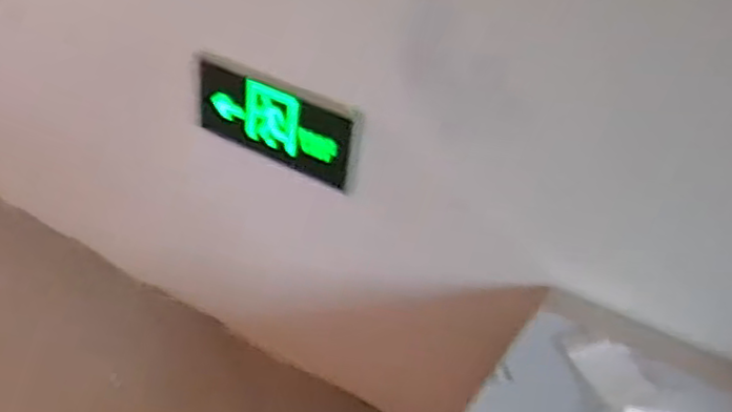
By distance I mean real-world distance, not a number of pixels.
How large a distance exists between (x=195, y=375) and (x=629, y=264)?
2.932ft

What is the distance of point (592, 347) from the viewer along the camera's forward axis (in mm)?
1015

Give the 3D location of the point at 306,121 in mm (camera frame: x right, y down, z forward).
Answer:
(-100, -142, 1218)

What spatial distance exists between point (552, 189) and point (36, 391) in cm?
118.1

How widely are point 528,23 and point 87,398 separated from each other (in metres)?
1.156

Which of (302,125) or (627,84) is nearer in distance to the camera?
(627,84)

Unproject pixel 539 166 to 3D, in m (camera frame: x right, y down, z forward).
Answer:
(0.263, -0.060, 1.102)

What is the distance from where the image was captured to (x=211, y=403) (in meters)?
1.409

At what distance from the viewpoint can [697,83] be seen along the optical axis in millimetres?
922

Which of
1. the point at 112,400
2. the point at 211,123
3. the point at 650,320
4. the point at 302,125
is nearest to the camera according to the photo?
the point at 650,320

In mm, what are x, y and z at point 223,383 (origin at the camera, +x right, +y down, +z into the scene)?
(-280, 348, 1422)

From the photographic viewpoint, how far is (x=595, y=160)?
3.456 ft

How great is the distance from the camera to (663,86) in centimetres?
94.5

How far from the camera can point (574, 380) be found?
91.3 cm

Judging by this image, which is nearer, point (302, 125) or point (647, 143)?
point (647, 143)

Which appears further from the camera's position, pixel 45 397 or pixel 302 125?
pixel 45 397

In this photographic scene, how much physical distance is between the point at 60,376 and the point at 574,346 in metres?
1.123

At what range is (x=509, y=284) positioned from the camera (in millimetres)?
1106

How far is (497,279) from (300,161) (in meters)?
0.398

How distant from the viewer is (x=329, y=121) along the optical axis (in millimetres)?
1200

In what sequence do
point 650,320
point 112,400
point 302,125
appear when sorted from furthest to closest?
point 112,400, point 302,125, point 650,320

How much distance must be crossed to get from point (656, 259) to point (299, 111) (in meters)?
0.602

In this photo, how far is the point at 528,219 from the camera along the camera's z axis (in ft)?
3.705
